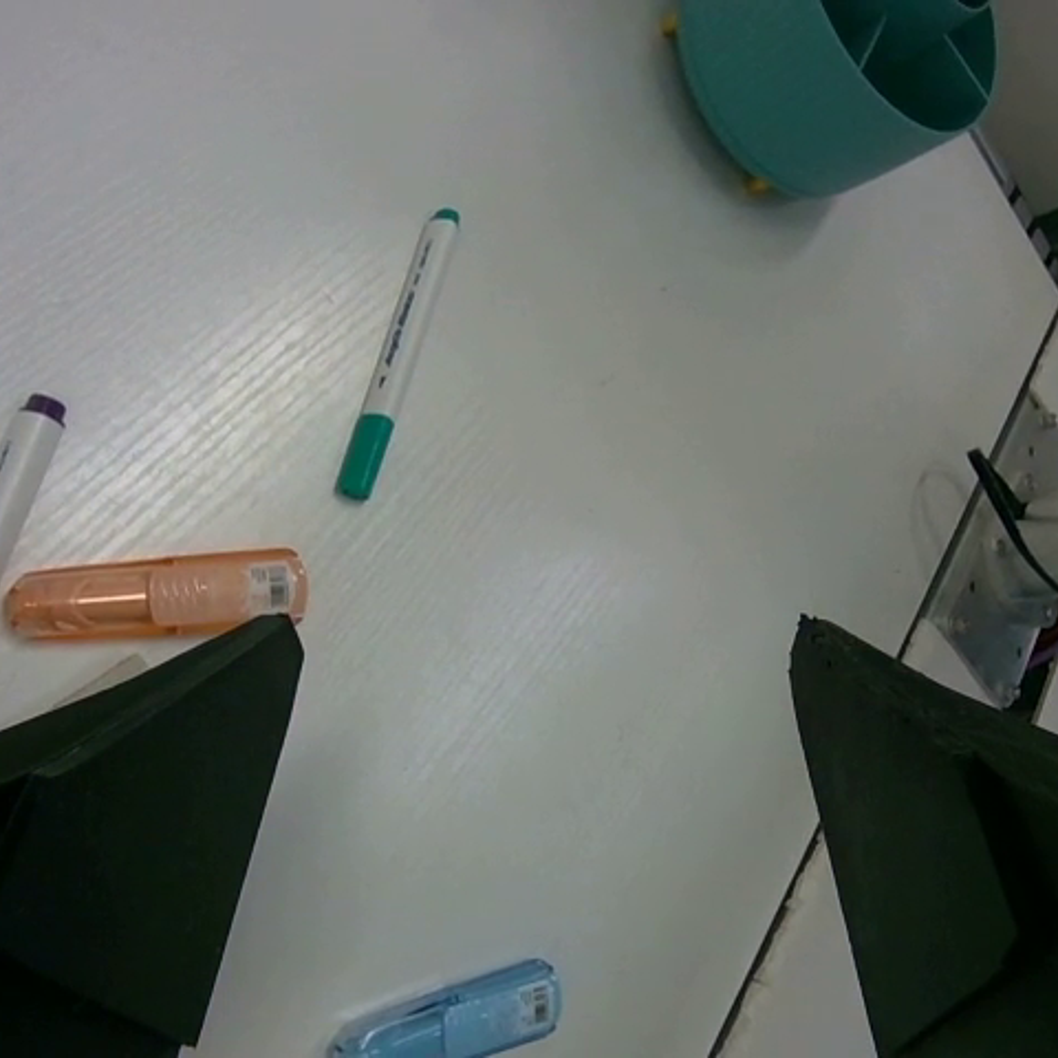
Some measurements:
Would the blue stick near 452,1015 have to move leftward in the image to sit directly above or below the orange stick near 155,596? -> Yes
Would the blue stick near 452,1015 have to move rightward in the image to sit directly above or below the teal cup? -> Yes
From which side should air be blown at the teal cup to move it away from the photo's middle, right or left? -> Left
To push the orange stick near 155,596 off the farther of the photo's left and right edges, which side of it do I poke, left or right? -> Left
